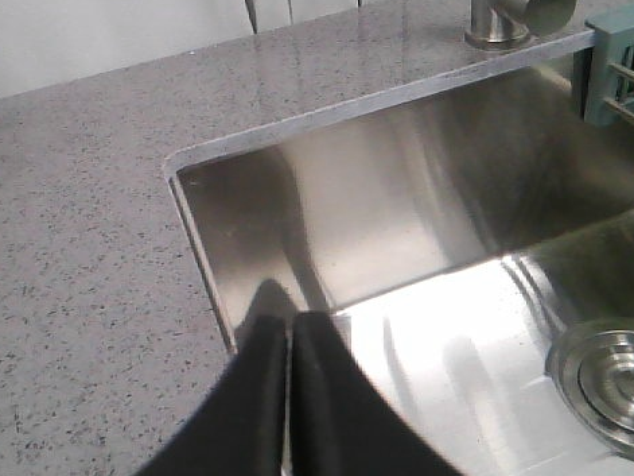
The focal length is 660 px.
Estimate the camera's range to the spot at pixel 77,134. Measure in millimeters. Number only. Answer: 520
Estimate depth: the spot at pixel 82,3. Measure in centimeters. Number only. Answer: 59.1
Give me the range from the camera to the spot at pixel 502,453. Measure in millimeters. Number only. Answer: 498
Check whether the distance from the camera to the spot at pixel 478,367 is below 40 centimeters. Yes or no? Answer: No
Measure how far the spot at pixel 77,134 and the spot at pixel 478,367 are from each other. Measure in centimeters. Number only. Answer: 37.3
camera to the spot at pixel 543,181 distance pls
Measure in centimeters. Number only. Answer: 62.1
